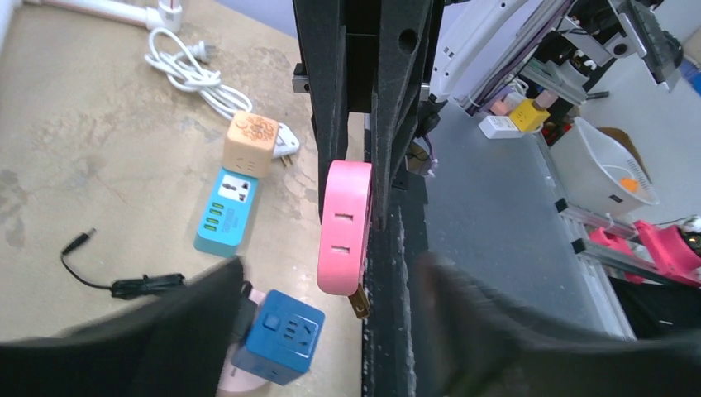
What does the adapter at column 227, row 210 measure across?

4.9 centimetres.

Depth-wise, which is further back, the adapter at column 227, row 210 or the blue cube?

The adapter.

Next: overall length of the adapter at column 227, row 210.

10.7 centimetres.

